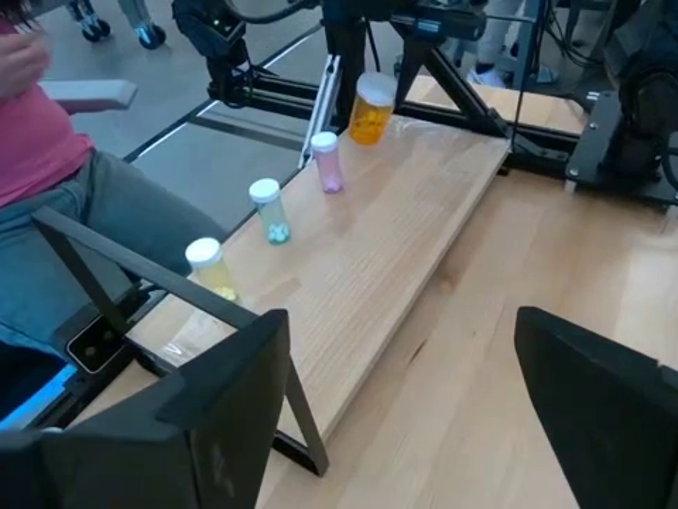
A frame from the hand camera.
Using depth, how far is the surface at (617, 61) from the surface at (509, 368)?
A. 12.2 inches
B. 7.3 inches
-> A
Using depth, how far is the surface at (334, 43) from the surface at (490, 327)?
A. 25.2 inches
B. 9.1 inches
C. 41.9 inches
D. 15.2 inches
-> D
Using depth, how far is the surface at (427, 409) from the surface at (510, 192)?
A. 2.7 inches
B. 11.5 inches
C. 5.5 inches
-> B
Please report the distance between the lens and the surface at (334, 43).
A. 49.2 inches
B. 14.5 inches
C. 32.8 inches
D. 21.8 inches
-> D
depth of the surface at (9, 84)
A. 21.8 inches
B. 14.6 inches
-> A
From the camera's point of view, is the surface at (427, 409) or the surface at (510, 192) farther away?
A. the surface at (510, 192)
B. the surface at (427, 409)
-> A
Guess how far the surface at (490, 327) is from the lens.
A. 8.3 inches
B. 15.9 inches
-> B
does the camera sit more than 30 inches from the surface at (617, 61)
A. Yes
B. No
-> B
